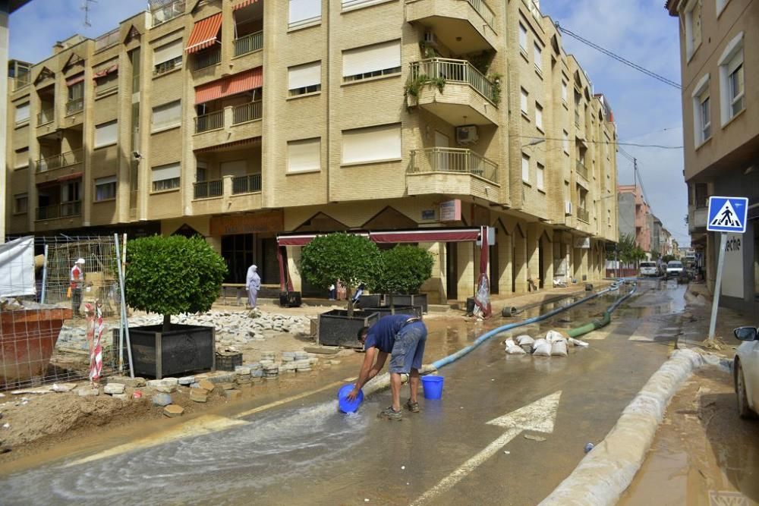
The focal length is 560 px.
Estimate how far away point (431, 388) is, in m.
6.941
